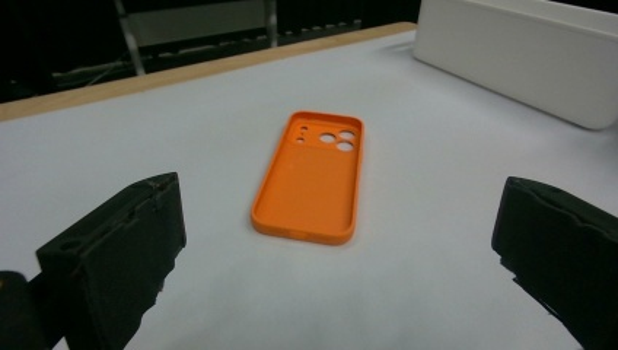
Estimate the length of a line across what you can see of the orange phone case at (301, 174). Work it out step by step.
Actual span ≈ 7.7 cm
Opposite edges: (267, 170), (359, 183)
Span in the image = sqrt((359 - 267)^2 + (183 - 170)^2) = 93 px
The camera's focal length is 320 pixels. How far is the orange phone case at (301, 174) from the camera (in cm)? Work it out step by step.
Depth = focal length * actual span / span in the image = 320 * 7.7 / 93 = 26.5 cm
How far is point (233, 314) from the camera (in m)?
0.179
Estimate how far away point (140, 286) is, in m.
0.070
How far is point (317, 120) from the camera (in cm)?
33.1
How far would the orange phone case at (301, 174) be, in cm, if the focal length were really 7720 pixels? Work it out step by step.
Depth = focal length * actual span / span in the image = 7720 * 7.7 / 93 = 639.2 cm
